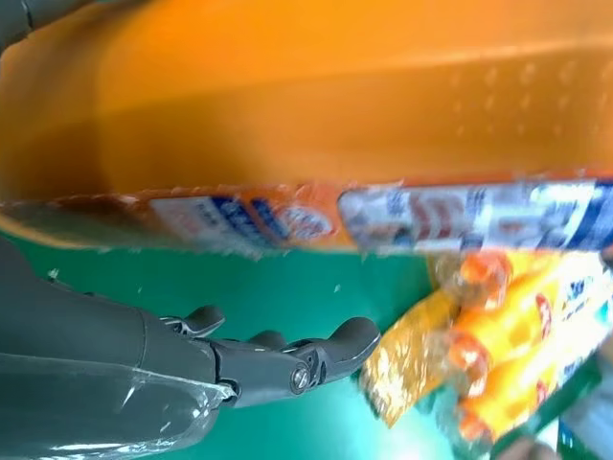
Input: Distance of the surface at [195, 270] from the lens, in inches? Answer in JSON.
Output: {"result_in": 10}
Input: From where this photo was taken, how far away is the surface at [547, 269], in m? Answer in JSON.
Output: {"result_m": 0.39}
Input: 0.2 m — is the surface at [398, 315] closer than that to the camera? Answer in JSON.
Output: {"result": false}
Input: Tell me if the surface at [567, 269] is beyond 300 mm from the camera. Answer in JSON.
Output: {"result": true}
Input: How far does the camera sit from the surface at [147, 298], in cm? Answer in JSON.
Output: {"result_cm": 24}
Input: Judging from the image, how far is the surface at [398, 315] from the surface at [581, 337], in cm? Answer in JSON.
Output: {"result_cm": 21}
